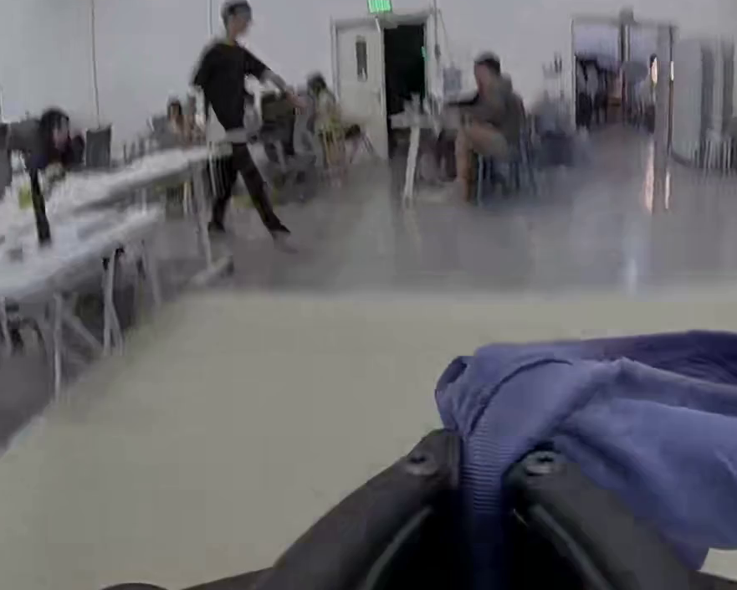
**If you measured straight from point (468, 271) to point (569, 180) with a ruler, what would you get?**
295.2 cm.

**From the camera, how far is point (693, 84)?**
500.2 cm.

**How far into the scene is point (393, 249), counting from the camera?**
318.1 cm.

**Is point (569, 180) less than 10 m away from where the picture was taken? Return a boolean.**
True

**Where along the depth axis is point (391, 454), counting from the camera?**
74.8 cm.

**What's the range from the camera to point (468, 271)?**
275.6 cm.

